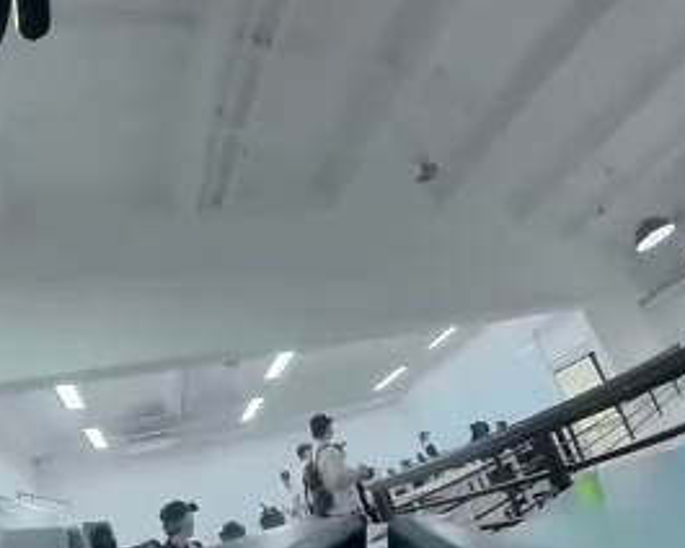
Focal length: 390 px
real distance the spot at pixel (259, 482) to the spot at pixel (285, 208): 15.0 feet.
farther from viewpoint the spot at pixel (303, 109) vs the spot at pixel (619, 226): The spot at pixel (619, 226).
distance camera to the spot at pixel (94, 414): 18.2 feet.
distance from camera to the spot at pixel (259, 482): 19.0 feet.
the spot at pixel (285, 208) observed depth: 12.6 feet.
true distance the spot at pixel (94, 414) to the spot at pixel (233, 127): 17.7 feet.
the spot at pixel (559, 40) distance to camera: 10.7 feet.
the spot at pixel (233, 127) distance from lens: 9.0 feet.
